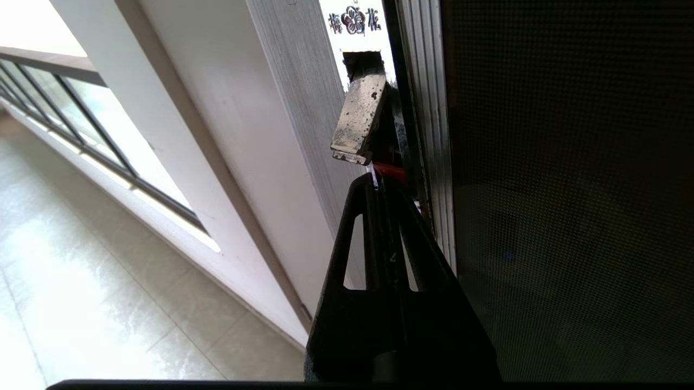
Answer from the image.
Operator: Between the point at (164, 56) and the point at (164, 346), which is at greater depth?
(1) the point at (164, 346) (2) the point at (164, 56)
Robot: 1
Operator: Please report the distance between the lens and the point at (198, 122).
(1) 0.28 m (2) 0.48 m (3) 0.83 m
Robot: 3
Operator: please estimate depth for the point at (226, 316)
(1) 1.23 m (2) 1.75 m
Robot: 2
Operator: The point at (219, 163) is how far from the camera?
(1) 5.86 m (2) 3.13 m (3) 0.89 m (4) 1.67 m
Robot: 3
Operator: Please tell me the depth of the point at (145, 321) as seen from the camera.
(1) 3.51 m (2) 1.90 m
Robot: 2
Operator: If you measured straight from the point at (130, 339) to the point at (198, 122) with a ruler, what would you get?
(1) 2.97 m (2) 1.60 m (3) 0.47 m (4) 0.86 m
Robot: 2
Operator: Please estimate how far the point at (164, 56) lies from the point at (164, 346).
(1) 1.09 m (2) 1.55 m (3) 0.76 m
Robot: 2
Operator: i need the depth for the point at (130, 339)
(1) 0.67 m (2) 3.05 m (3) 1.11 m (4) 1.84 m
Robot: 4
